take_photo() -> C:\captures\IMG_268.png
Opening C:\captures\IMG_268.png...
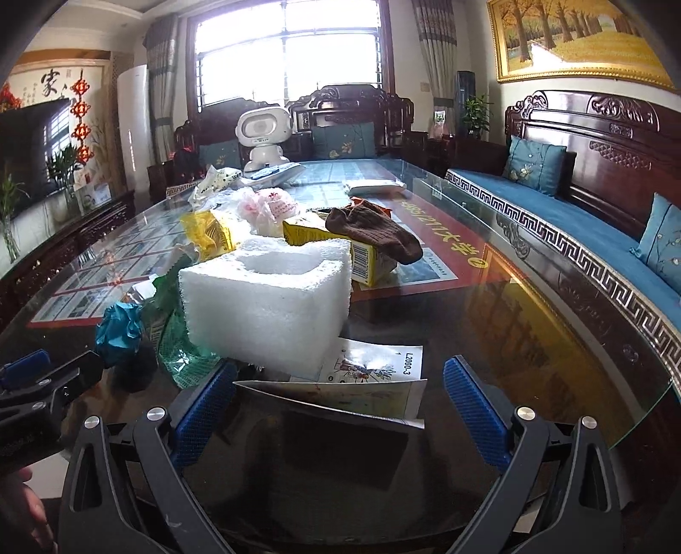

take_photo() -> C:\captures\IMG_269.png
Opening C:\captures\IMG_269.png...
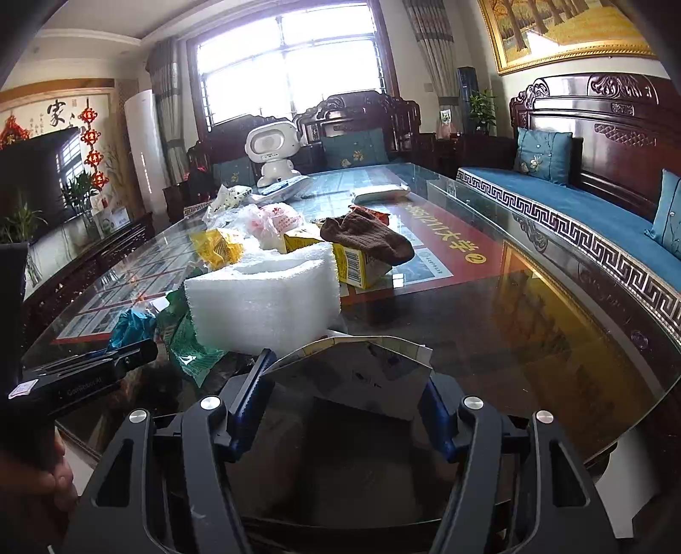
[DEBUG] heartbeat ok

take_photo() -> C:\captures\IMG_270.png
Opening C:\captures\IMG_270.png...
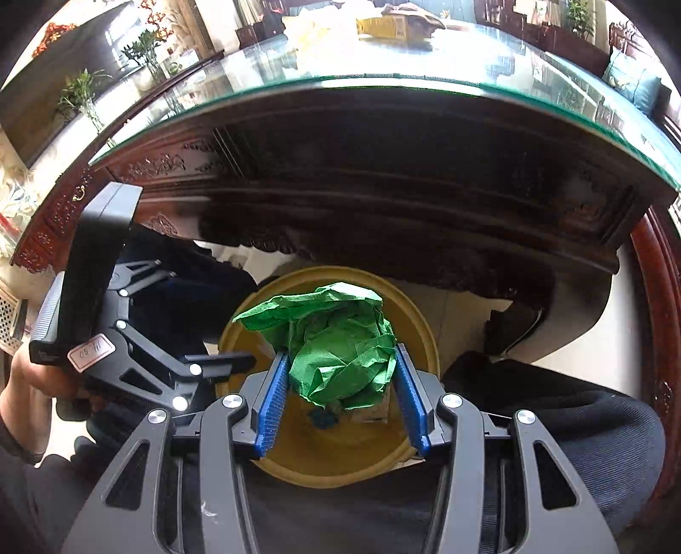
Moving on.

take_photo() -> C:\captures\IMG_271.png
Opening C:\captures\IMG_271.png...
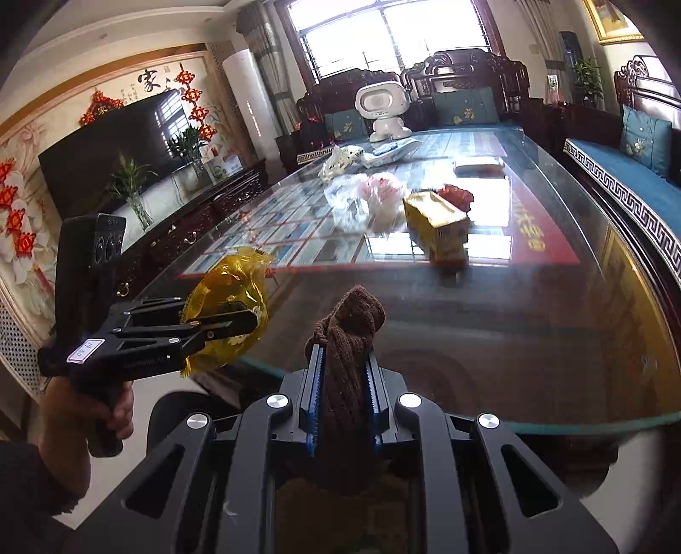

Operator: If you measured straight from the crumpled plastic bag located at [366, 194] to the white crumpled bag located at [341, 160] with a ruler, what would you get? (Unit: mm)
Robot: ~344 mm
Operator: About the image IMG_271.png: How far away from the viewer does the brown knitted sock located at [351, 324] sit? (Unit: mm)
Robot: ~118 mm
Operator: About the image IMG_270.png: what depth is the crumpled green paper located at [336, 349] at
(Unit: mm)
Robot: ~110 mm
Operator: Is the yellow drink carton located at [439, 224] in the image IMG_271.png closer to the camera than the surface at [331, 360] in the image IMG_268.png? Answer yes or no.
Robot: No
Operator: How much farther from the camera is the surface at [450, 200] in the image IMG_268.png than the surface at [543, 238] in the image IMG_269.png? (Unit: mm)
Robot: 206 mm
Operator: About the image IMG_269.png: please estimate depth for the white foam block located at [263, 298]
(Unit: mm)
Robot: ~133 mm
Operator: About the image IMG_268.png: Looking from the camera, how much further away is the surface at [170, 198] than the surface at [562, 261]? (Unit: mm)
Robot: ~506 mm
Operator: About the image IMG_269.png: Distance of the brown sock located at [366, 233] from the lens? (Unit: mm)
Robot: ~232 mm
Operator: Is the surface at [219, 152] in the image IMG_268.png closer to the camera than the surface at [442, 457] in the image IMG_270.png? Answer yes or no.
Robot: No
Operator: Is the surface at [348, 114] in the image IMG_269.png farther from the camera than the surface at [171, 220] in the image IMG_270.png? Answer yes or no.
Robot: Yes
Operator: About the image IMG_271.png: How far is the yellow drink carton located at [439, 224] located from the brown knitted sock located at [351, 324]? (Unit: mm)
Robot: ~205 mm
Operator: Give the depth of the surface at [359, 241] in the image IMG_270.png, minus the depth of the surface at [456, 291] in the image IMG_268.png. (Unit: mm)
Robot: 114 mm
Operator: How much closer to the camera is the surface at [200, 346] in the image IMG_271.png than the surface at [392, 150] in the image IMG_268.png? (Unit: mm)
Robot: 1822 mm
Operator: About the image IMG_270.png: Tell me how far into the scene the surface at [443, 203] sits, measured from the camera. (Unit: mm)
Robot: ~243 mm
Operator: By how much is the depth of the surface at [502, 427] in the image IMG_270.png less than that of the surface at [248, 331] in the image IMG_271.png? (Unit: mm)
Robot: 111 mm
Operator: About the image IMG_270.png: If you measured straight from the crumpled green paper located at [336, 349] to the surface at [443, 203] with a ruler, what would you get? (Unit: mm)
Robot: ~205 mm
